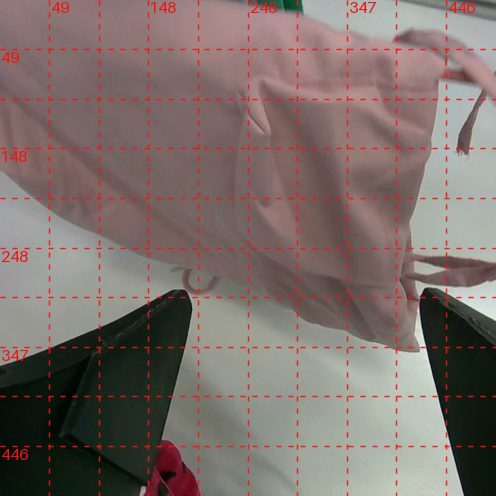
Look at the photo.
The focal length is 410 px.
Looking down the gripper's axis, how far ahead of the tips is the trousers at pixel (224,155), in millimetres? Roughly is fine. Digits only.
59
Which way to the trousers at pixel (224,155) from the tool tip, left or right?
left
